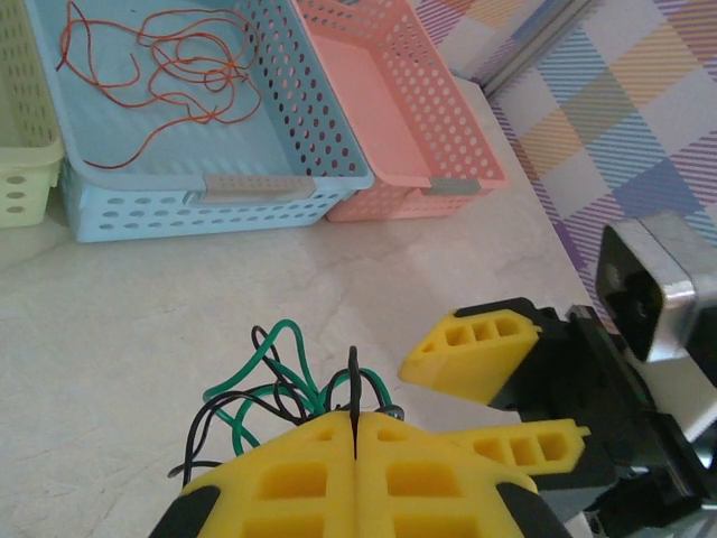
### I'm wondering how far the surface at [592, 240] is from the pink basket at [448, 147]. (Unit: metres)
0.35

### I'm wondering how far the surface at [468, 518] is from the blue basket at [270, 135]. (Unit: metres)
0.41

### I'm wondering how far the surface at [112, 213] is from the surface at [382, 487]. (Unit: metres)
0.25

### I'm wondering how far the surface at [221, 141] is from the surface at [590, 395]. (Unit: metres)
0.34

